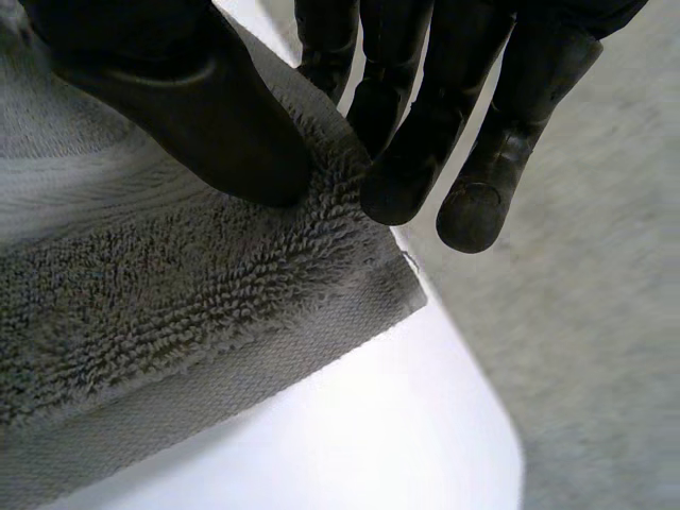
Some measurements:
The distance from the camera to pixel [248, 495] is 203 mm.
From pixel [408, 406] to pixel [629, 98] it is 383 mm.
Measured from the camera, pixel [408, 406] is 358 mm away.
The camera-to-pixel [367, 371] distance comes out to 333 mm.
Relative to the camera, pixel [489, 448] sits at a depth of 455 mm.
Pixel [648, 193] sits 434 mm from the camera.
